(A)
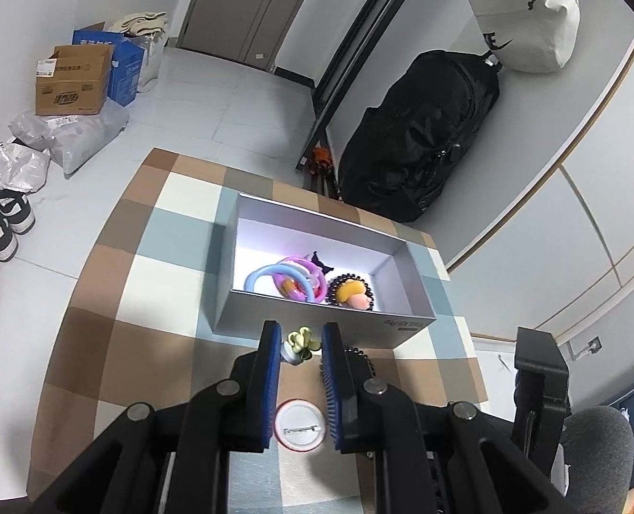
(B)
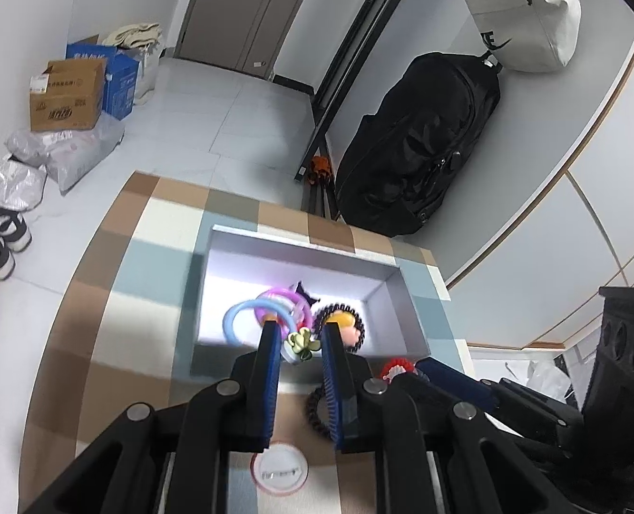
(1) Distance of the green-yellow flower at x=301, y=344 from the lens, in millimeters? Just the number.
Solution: 121
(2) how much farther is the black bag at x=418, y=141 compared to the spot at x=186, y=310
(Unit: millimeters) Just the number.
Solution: 252
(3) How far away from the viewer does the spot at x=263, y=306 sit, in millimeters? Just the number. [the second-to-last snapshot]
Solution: 185
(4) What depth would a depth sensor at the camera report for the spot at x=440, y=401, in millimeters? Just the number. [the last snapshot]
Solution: 115
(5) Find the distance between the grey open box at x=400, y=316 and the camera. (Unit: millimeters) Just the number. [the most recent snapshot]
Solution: 263
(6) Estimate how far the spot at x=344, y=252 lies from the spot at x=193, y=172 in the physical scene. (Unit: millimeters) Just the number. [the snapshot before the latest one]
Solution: 196
